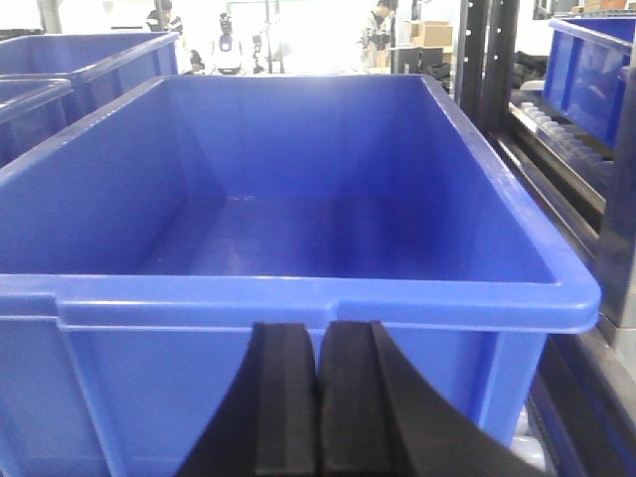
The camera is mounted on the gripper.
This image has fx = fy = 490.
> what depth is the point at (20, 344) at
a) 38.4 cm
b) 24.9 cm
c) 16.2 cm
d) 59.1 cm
b
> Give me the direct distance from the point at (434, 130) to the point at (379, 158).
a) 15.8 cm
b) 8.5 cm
a
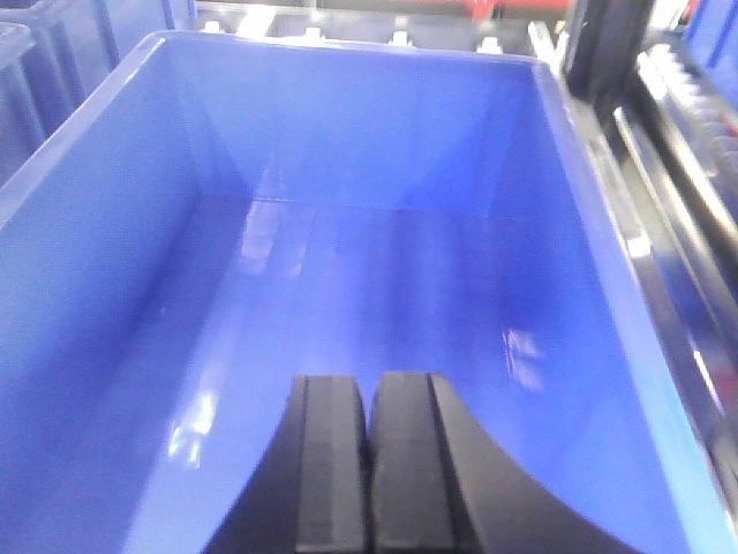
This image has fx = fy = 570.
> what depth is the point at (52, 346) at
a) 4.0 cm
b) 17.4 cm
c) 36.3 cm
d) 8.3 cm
c
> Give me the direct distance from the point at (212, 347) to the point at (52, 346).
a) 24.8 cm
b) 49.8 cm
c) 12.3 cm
c
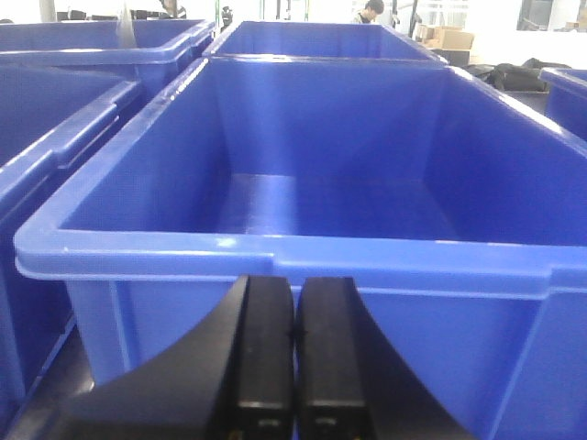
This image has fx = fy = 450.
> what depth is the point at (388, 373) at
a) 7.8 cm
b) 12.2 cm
a
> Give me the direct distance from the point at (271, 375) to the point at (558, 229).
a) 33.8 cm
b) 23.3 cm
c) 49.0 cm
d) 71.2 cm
a
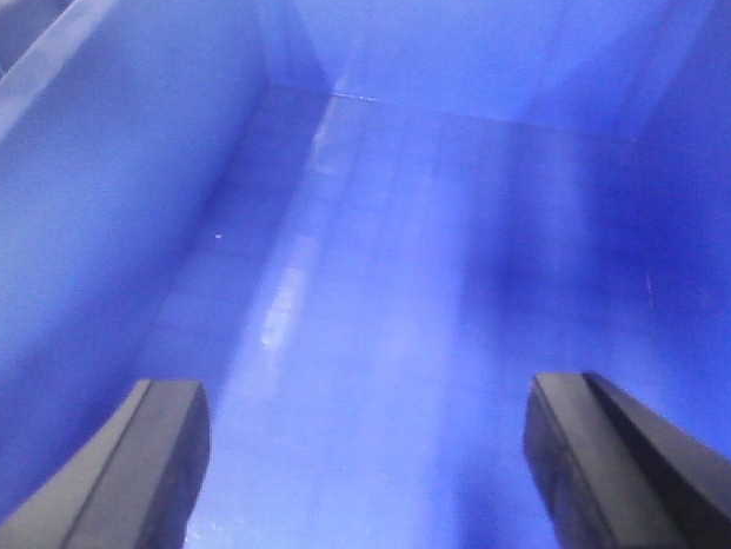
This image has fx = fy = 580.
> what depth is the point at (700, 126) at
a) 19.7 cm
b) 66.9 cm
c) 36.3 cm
c
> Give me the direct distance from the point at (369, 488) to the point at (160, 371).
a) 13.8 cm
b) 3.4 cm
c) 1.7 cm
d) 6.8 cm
a
